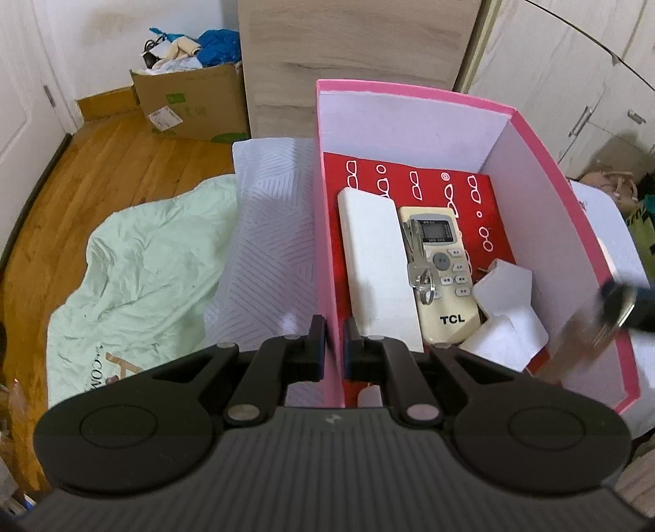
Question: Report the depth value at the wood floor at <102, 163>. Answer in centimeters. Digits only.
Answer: 78.4

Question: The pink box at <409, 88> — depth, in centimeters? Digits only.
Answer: 23.7

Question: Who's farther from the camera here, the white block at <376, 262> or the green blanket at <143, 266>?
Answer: green blanket

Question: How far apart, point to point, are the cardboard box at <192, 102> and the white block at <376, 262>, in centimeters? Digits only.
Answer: 73.9

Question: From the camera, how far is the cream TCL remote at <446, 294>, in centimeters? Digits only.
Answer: 23.2

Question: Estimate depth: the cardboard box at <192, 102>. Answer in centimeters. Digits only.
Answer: 68.7

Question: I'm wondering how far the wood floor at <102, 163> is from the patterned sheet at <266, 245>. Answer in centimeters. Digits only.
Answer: 92.4

